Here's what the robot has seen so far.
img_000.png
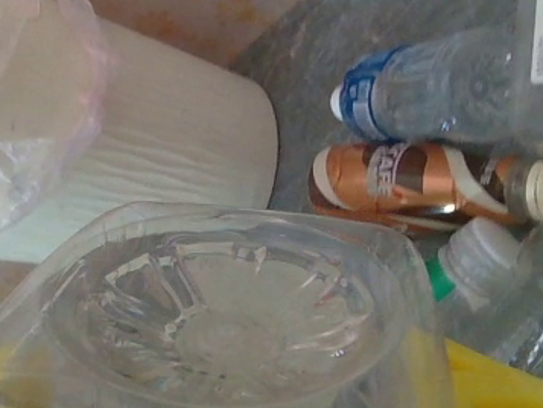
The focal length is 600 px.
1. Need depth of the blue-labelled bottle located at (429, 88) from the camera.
Roughly 34.0 cm
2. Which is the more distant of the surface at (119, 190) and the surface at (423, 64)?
The surface at (119, 190)
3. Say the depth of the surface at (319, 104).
Roughly 53.2 cm
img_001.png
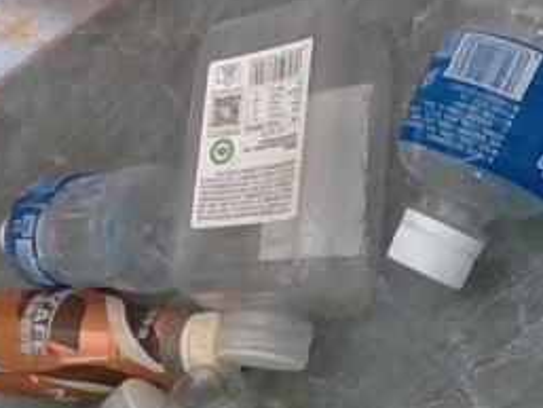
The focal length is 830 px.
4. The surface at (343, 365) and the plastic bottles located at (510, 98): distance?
Roughly 14.1 cm
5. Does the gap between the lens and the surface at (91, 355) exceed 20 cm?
Yes
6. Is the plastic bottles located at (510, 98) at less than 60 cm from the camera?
Yes
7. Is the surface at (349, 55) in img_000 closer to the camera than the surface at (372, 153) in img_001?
No
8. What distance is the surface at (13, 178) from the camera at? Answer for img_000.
Roughly 41.5 cm
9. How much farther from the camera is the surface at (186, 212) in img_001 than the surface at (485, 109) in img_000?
5.8 cm
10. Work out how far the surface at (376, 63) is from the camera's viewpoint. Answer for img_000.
Roughly 39.0 cm
